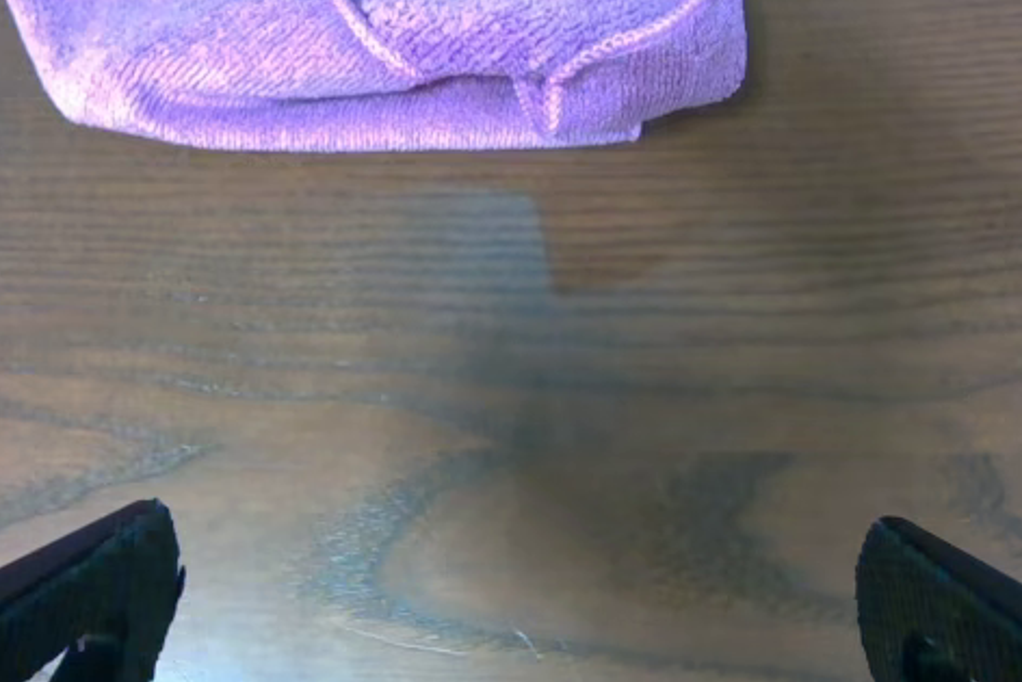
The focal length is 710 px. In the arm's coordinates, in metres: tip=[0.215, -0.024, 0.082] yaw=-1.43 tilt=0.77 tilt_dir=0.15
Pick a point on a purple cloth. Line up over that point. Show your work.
Purple cloth: at (371, 22)
Spot straight below the gripper: (519, 562)
Offset right in the picture: about -0.041 m
Offset up in the picture: about 0.140 m
Picture right, in the arm's axes = (cos(yaw), sin(yaw)) = (cos(-1.43), sin(-1.43)) = (0.140, -0.990)
Picture up, in the arm's axes = (-sin(yaw), cos(yaw)) = (0.990, 0.140)
Move = offset right * picture right + offset up * picture up = -0.041 * (0.140, -0.990) + 0.140 * (0.990, 0.140) = (0.133, 0.060) m
Goal = tip + move = (0.215, -0.024) + (0.133, 0.060) = (0.348, 0.036) m
Distance to move = sqrt(0.133^2 + 0.060^2) = 0.146 m
Lined up to begin with (within 0.02 m)? 0.146 >= 0.02, so no
